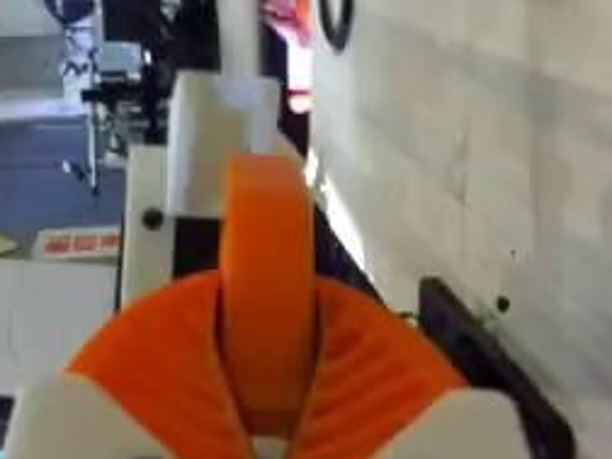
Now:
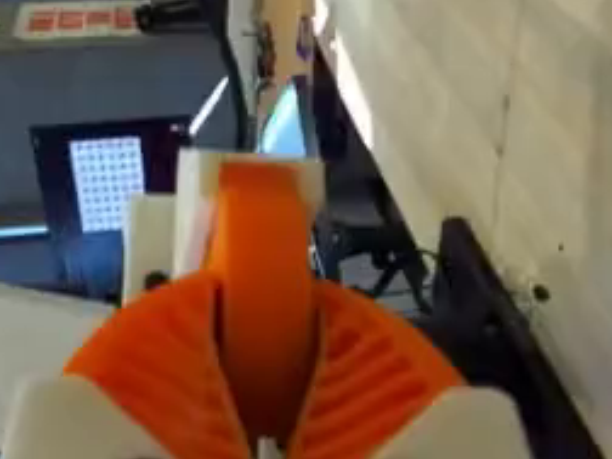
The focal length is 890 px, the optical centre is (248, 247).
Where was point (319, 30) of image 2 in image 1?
[310, 180]
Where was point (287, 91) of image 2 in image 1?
hidden
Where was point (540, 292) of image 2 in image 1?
[502, 304]
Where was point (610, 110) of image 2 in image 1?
[537, 115]
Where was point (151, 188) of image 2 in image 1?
hidden
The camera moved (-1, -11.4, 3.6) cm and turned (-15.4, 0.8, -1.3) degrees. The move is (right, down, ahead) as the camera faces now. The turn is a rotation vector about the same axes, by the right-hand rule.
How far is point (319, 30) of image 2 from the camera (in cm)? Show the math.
Same point in image 1: (310, 180)
Lens distortion: small
With the camera's turn undone = (310, 180) rotated by (15.4, -0.8, 1.3) degrees = (305, -70)
Disparity in y = -70 − 30 = -100 px
Pixels from centre = -70 − 247 = -317 px
Depth = (focal length × move down − pixels from centre × move ahead) ÷ disparity = (890 × (-11.4) − (-317) × 3.6) ÷ (-100) = (-10146 − (-1141.2)) ÷ (-100) = -9004.8 ÷ (-100) = 90.0 cm
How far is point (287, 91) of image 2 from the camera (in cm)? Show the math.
Same point in image 1: hidden, so can't triangulate
Estimated depth ≈ 92.1 cm
